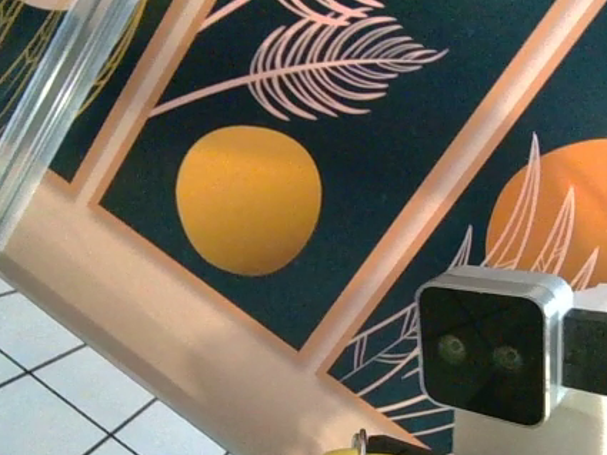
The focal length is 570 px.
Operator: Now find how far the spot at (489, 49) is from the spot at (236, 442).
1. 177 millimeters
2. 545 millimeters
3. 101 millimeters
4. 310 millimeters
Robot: 2. 545 millimeters
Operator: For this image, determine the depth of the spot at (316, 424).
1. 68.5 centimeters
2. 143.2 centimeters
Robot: 1. 68.5 centimeters
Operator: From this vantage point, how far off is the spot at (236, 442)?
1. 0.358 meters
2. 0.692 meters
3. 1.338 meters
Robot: 2. 0.692 meters
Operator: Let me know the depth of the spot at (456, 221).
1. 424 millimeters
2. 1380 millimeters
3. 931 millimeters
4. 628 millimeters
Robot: 4. 628 millimeters
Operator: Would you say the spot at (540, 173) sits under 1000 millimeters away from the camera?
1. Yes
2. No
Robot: 1. Yes
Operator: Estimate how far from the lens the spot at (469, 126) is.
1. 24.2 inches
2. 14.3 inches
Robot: 1. 24.2 inches
